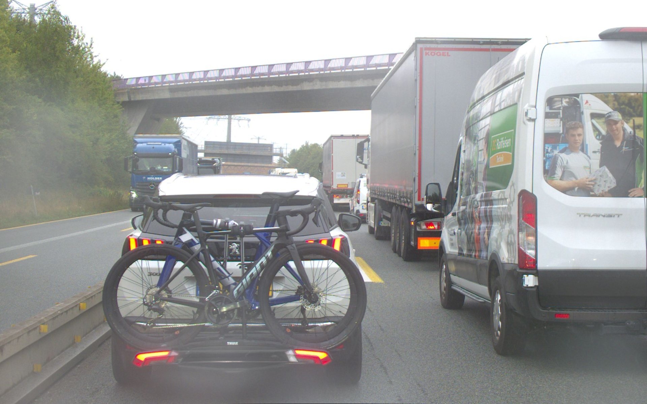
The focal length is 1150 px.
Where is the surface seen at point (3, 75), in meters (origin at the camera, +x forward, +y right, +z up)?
(53.41, -14.70, 5.62)

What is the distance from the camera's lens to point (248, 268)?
7.44 metres

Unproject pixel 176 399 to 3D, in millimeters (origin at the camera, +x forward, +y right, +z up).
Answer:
(7022, -879, -1216)

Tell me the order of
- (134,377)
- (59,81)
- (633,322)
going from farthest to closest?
1. (59,81)
2. (633,322)
3. (134,377)

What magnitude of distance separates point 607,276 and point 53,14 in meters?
59.8

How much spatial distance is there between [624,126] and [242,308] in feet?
11.9

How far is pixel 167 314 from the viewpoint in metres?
7.09

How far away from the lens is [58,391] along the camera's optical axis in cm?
812

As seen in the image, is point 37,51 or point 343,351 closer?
point 343,351

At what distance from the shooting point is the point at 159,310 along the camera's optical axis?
23.2 feet

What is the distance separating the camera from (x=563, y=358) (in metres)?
9.05

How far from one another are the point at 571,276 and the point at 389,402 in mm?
2438

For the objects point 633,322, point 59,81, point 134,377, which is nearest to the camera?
point 134,377

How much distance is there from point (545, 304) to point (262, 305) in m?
2.78

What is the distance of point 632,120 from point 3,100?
47.3 m

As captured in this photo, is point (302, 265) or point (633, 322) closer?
point (302, 265)

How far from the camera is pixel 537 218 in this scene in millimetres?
9030

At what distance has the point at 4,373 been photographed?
6864 mm

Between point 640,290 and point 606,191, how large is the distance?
0.81m

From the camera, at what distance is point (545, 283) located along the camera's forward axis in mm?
8996

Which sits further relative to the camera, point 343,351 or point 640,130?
point 640,130

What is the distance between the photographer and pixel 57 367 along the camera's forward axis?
27.4 feet

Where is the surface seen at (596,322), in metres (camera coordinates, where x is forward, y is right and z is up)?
(8.89, 2.12, -0.95)
